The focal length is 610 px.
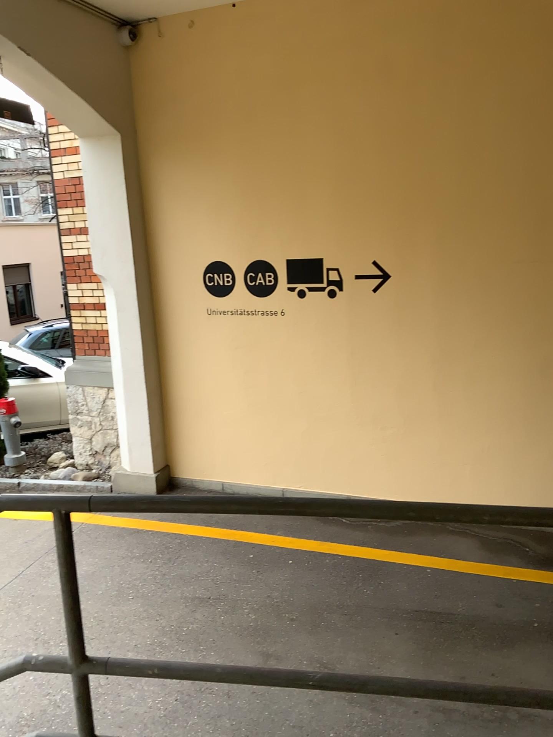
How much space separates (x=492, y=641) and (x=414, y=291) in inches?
101

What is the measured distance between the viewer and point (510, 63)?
430cm

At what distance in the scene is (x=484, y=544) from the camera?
4676mm

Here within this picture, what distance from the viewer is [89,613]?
4.03 meters

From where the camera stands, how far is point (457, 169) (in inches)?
180

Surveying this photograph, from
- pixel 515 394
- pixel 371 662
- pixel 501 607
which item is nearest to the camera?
pixel 371 662

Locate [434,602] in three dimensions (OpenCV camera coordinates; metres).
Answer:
(1.06, 1.60, 4.05)

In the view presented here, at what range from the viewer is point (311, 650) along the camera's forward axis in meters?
3.60

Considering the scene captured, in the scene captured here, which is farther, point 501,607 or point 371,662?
point 501,607

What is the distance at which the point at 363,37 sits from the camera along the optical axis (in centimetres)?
462

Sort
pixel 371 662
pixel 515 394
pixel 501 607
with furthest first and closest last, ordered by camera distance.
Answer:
pixel 515 394 > pixel 501 607 > pixel 371 662

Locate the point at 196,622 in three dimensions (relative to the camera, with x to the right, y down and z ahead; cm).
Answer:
(-51, 168, 393)

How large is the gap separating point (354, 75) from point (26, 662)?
452cm

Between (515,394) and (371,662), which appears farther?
(515,394)

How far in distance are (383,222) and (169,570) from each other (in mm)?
3159

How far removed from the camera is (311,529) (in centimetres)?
485

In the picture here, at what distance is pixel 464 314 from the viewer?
4.80 metres

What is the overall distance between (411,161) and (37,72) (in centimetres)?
281

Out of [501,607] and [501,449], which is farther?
[501,449]

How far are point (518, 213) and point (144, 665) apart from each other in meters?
4.08

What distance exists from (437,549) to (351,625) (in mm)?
1121

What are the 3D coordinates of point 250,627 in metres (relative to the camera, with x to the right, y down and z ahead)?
(-0.16, 1.68, 3.86)

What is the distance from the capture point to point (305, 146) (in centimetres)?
498
